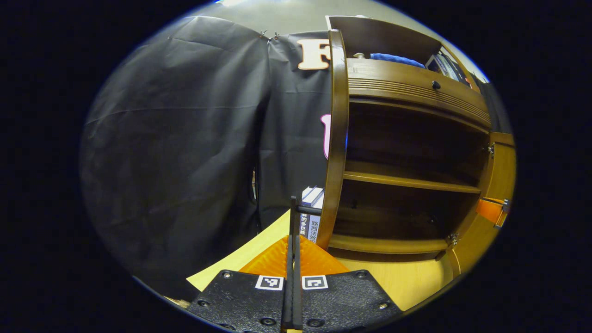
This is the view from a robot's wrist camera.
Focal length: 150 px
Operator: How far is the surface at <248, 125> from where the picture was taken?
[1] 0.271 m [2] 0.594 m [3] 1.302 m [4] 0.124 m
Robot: 2
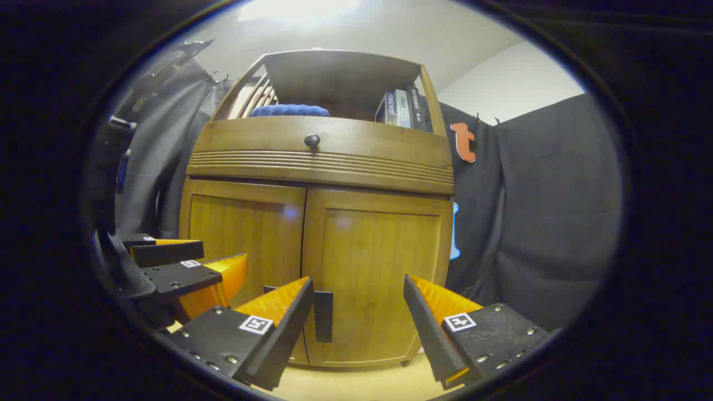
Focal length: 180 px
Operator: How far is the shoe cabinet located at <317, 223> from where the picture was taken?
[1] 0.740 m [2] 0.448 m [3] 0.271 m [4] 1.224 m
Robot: 3
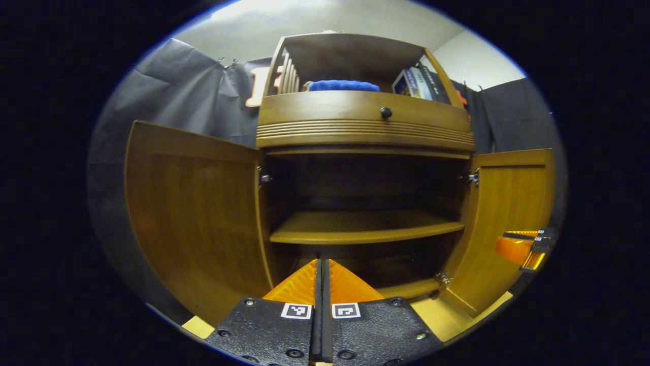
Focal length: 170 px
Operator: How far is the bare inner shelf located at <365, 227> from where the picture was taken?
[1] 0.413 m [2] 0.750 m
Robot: 1
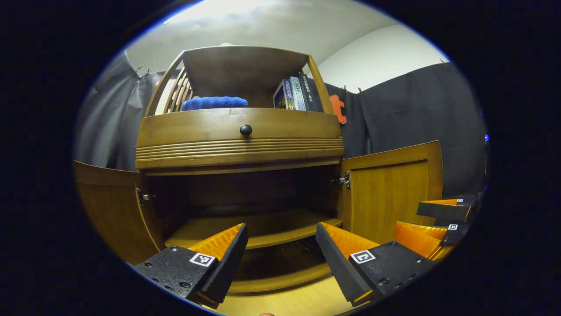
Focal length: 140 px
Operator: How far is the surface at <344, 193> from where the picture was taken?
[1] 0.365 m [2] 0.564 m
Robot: 1
